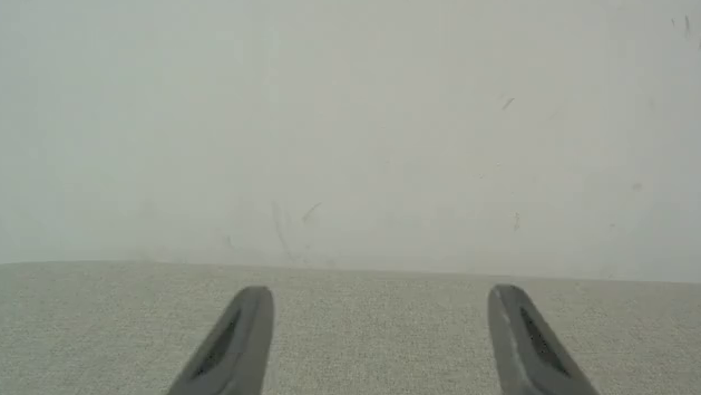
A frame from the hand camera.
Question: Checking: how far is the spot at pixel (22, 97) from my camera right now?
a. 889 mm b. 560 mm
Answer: b

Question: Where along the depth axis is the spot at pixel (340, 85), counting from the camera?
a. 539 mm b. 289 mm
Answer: a

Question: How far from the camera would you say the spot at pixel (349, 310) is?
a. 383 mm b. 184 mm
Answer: a

